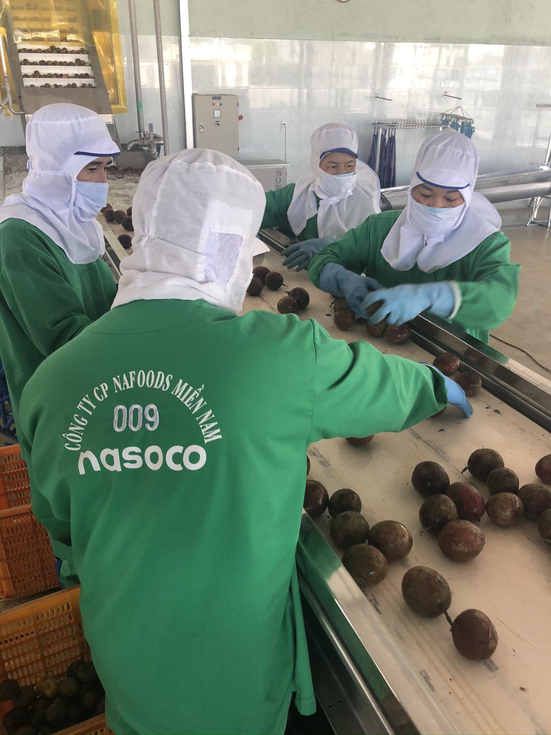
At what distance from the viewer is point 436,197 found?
2230 millimetres

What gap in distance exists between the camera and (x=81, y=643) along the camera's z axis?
1.69 meters

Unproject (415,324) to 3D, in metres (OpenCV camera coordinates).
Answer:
(0.59, -0.18, 2.23)

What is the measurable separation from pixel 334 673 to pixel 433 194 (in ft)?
6.06

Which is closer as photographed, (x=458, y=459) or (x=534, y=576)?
(x=534, y=576)

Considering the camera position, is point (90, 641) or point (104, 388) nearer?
point (104, 388)

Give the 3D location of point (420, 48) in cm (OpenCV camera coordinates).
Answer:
(212, -468, 776)

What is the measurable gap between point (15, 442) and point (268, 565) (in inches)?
88.2

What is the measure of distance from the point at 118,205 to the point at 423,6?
610cm

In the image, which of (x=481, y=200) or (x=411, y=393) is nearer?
(x=411, y=393)

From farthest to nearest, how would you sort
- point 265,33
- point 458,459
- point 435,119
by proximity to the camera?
point 435,119, point 265,33, point 458,459

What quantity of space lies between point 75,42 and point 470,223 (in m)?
5.49

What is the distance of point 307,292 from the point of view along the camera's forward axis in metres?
2.65

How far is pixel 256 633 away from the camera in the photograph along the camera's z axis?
3.54 feet

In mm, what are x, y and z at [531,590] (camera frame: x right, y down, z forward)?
(544, 473, 1122)

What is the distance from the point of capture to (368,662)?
38.2 inches

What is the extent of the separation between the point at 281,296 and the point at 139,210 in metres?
1.56

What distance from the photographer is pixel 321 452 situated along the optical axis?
1.59m

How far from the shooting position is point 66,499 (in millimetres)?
1067

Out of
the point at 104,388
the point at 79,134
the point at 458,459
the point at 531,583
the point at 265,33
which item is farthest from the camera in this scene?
the point at 265,33

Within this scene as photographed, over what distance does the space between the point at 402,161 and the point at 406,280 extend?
658cm

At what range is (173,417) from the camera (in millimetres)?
927

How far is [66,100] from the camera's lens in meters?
5.15
